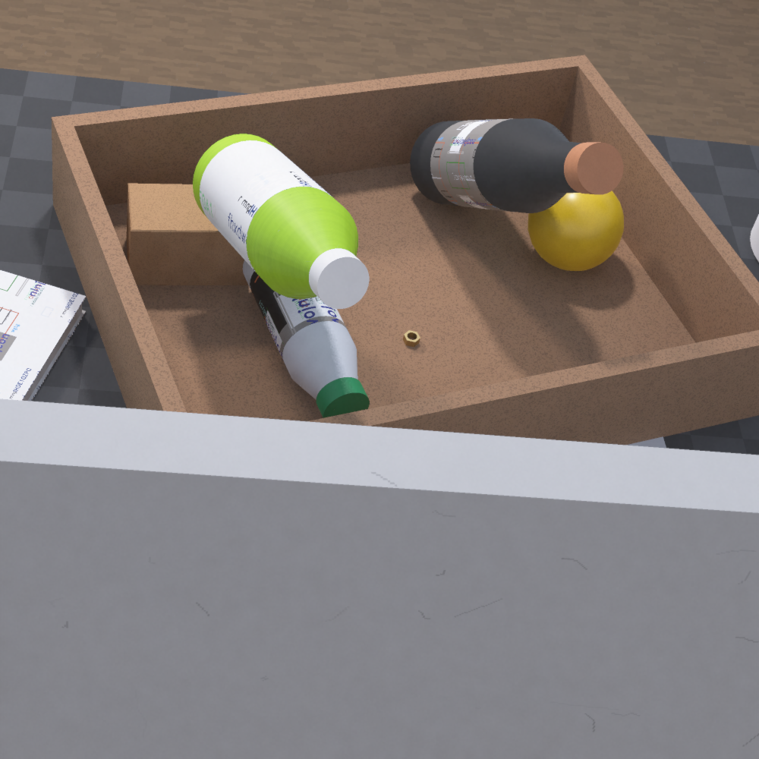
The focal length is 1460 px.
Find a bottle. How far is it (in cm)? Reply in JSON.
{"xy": [509, 165], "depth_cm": 90.7}
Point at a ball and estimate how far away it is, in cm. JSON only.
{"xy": [577, 231], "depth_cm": 98.8}
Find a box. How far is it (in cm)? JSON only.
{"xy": [176, 240], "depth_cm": 93.7}
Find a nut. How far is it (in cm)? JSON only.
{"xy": [412, 335], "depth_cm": 96.5}
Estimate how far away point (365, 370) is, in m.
0.941
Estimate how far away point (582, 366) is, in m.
0.870
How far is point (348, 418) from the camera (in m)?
0.815
